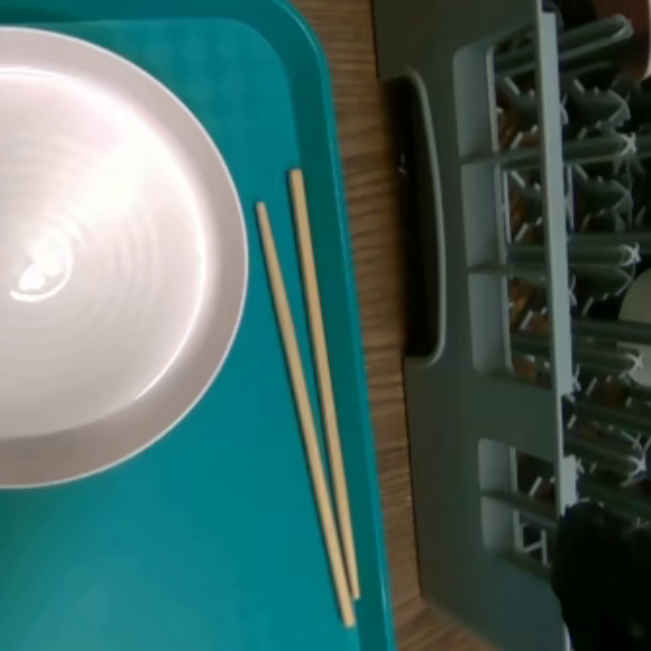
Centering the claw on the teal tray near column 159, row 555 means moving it five centimetres left and seventeen centimetres down.
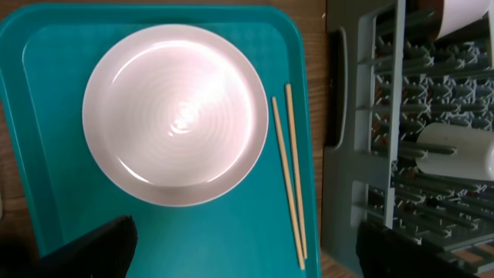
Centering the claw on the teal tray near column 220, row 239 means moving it three centimetres left and seventeen centimetres down.
